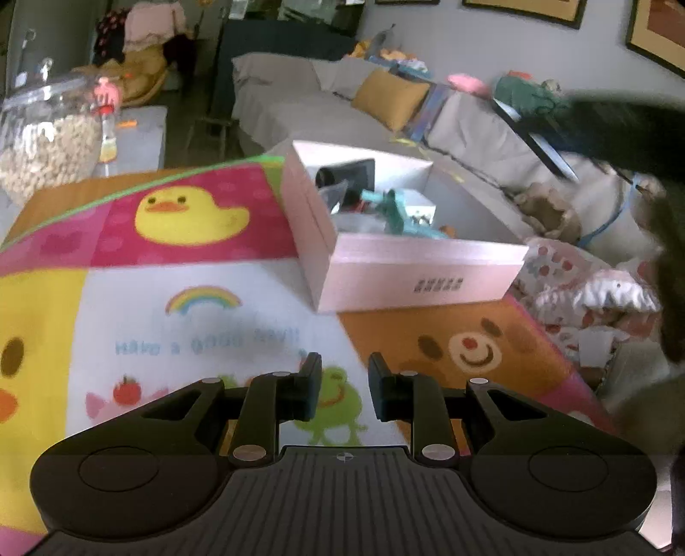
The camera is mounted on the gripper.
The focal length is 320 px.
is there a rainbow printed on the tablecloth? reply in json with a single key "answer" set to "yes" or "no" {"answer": "yes"}
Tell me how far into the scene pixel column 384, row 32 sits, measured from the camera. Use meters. 1.57
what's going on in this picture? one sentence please a black gripper is in front of a table with a colorful cartoon animal tablecloth and an open pale pink box of odds and ends, with a cluttered couch in the background.
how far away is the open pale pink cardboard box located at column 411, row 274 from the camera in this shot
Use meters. 0.24
